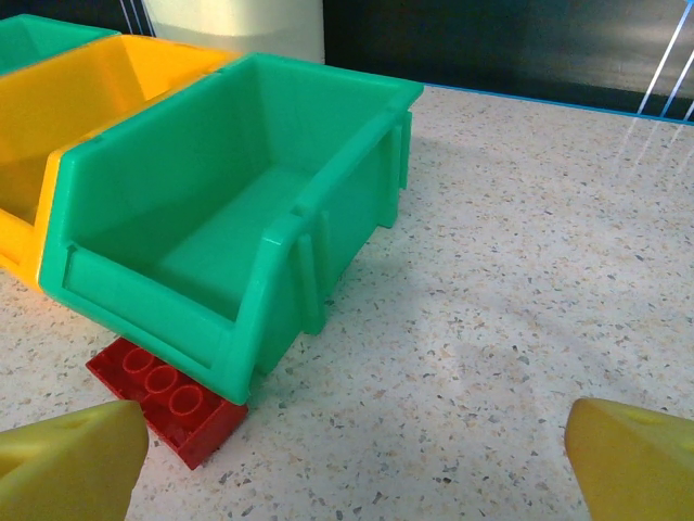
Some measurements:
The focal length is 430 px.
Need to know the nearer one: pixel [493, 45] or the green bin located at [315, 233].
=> the green bin located at [315, 233]
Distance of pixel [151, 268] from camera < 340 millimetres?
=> yes
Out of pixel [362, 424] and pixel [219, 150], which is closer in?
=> pixel [362, 424]
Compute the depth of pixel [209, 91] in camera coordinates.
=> 241 millimetres
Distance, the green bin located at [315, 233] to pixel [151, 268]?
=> 124 millimetres
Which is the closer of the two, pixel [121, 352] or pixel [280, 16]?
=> pixel [121, 352]
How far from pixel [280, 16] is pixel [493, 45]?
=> 197 millimetres
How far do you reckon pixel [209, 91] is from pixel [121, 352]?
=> 149 millimetres
